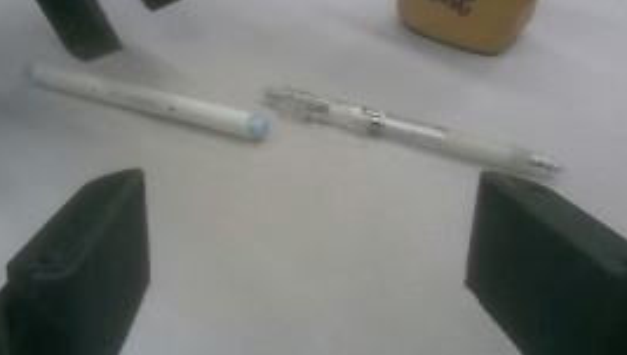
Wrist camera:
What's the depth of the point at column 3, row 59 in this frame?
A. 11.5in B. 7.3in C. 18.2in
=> A.
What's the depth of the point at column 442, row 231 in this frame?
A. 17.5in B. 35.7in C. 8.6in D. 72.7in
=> C.
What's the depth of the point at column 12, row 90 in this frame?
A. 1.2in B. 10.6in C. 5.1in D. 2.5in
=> B.
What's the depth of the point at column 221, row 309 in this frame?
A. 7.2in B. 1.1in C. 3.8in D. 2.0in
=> A.
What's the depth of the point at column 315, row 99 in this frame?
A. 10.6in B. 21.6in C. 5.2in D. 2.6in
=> A.
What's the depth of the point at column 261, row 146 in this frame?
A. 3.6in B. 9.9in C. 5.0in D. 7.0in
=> B.
